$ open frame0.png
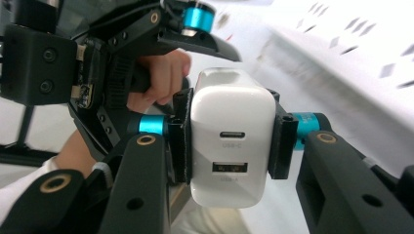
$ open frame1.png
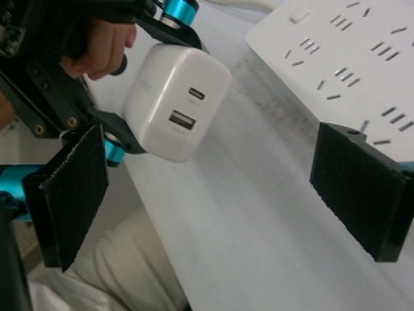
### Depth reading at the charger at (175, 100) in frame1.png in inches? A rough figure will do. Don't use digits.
five inches

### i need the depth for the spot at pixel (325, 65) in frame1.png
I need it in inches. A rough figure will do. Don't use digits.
eight inches

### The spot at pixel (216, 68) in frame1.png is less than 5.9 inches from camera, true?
yes

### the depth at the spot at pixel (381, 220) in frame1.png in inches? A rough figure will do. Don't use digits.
three inches

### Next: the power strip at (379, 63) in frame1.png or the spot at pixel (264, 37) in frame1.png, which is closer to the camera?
the power strip at (379, 63) in frame1.png

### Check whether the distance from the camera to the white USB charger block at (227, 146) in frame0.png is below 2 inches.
no

